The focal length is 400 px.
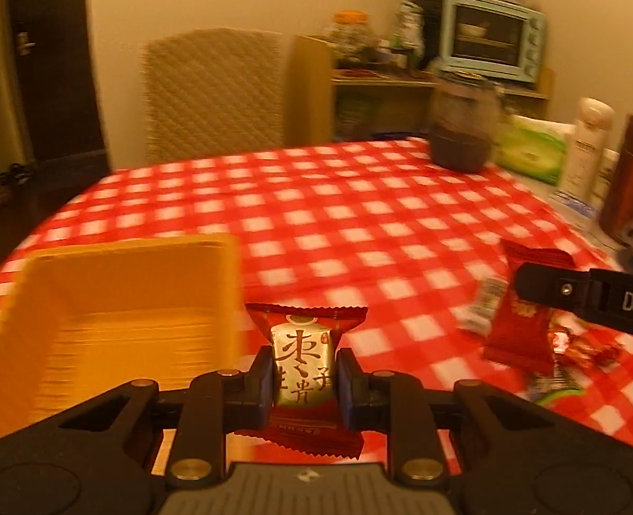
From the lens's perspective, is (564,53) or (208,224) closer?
(208,224)

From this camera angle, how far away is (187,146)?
1163 mm

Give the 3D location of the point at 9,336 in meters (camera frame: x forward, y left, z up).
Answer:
(0.249, 0.252, -0.066)

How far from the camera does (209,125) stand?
1.155 metres

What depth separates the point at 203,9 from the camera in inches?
44.58

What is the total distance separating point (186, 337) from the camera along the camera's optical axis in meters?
0.331

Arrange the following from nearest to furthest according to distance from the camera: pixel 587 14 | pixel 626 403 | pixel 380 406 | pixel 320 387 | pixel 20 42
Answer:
pixel 380 406 < pixel 320 387 < pixel 626 403 < pixel 587 14 < pixel 20 42

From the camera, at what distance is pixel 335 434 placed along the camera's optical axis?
0.412 feet

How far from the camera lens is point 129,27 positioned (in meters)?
1.092

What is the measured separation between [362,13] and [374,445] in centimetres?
132.5

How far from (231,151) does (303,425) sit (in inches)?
46.78

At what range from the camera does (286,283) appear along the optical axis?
1.298ft

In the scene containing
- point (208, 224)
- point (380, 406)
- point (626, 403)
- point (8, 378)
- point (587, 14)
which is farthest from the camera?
point (587, 14)

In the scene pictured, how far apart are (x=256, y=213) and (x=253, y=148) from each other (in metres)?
0.788

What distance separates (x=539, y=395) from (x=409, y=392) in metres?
0.252

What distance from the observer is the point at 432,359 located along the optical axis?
32.2cm

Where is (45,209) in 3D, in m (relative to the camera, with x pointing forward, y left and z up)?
(2.033, 1.682, 0.298)

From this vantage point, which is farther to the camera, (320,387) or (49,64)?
(49,64)

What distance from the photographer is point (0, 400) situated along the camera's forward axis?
21.4 cm

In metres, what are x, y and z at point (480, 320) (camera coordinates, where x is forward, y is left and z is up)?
(0.335, -0.150, -0.057)

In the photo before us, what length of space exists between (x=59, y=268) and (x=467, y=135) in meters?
0.611

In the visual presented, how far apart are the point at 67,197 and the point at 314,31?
1.879m

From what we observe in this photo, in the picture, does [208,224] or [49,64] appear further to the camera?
[49,64]
